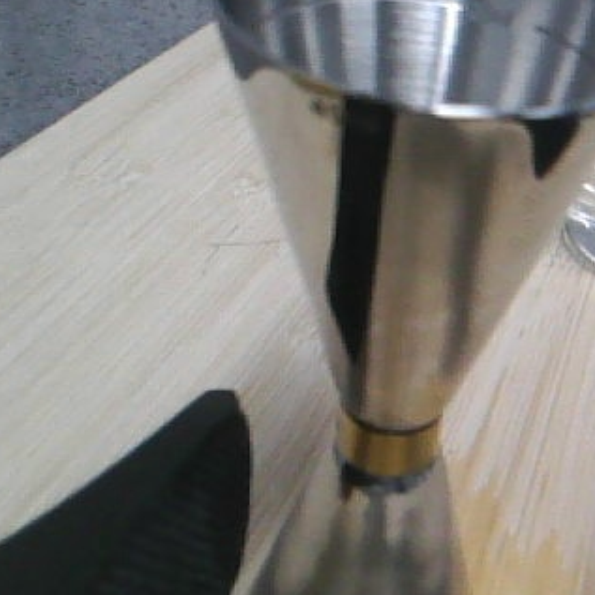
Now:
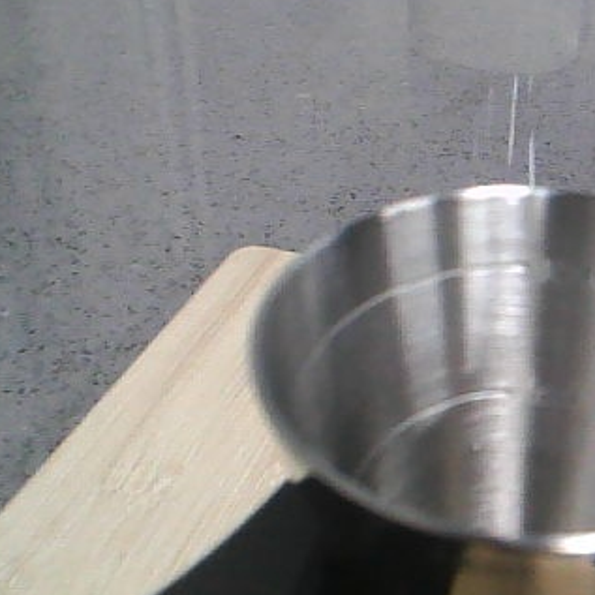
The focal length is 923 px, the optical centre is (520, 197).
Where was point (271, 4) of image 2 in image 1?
out of view
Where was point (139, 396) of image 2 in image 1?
[117, 111]
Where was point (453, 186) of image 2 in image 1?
hidden
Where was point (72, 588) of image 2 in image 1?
[32, 240]
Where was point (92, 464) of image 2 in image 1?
[65, 154]
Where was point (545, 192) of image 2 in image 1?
moved
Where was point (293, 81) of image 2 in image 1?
out of view
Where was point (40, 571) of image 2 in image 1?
[4, 224]
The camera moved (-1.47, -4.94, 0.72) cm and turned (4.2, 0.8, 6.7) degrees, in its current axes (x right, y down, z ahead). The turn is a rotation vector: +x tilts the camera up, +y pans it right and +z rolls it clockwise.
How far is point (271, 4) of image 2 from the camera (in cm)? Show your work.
In image 1: out of view, so can't triangulate
Depth by eye ~ 64.6 cm
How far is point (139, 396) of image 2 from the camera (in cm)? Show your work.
In image 1: (117, 111)
Lens distortion: small
Without the rotation = (117, 111) rotated by (-4.2, -0.8, -6.7) degrees = (99, 227)
Shift in y = 227 - 396 = -169 px
Pixels from centre = 227 - 197 = 30 px
Depth = (focal length * move down - pixels from centre * move ahead) / shift = (923 * (-4.94) - 30 * 0.72) / (-169) = (-4559.62 - 21.6) / (-169) = -4581.22 / (-169) = 27.1 cm
